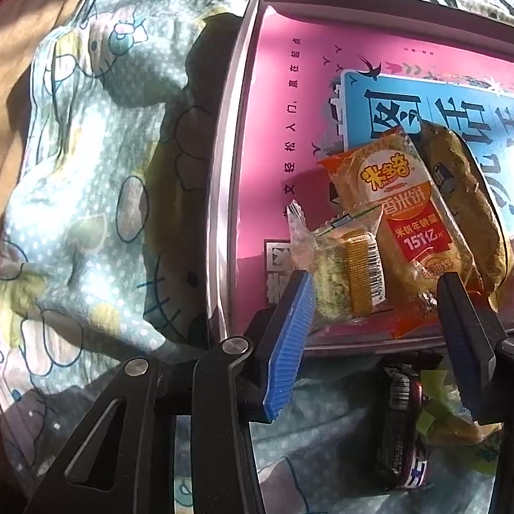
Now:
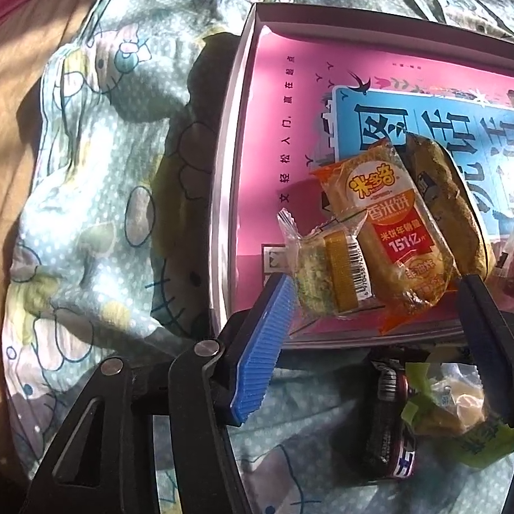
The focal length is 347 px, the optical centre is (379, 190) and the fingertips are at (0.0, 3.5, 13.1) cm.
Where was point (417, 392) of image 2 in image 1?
[431, 400]
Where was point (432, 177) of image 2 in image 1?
[449, 168]
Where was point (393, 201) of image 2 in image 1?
[408, 194]
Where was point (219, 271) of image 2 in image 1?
[218, 270]
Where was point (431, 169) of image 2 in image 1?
[448, 160]
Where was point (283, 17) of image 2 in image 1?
out of view
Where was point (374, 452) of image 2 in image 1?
[385, 462]
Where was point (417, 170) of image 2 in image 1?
[433, 161]
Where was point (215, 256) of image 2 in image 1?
[213, 253]
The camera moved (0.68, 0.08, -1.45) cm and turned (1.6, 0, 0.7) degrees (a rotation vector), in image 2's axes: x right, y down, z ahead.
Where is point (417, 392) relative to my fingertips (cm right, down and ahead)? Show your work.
Match in image 1: (431, 400)
Lens distortion: too large to triangulate
Depth by eye ≈ 13.8 cm
Right of the camera ≈ 1.7 cm
Down from the camera ≈ 9.2 cm
Offset = (right, down, depth) - fingertips = (1.7, 9.2, 13.8) - (0.0, 3.5, 13.1) = (1.7, 5.7, 0.7) cm
Would the fingertips close on that exact spot? no
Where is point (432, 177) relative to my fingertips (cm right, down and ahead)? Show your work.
Match in image 1: (449, 168)
Lens distortion: small
With the camera's turn undone = (449, 168) rotated by (-1.6, 0, -0.7) degrees = (449, 177)
Disparity in x = 449 - 432 = 17 px
Pixels from centre = 449 - 379 = 70 px
Depth = (focal length × move right - pixels from centre × move ahead) / disparity = (347 × 0.68 - 70 × (-1.45)) / 17 = (235.96 - (-101.5)) / 17 = 337.46 / 17 = 19.9 cm
Right of the camera = (x - centre x) × depth / focal length = (432 - 379) × 19.9 / 347 = 3.0 cm
Down from the camera = (y - centre y) × depth / focal length = (177 - 190) × 19.9 / 347 = -0.7 cm
Offset = (right, down, depth) - fingertips = (3.0, -0.7, 19.9) - (0.0, 3.5, 13.1) = (3.0, -4.2, 6.8) cm
Would the fingertips close on that exact spot? no
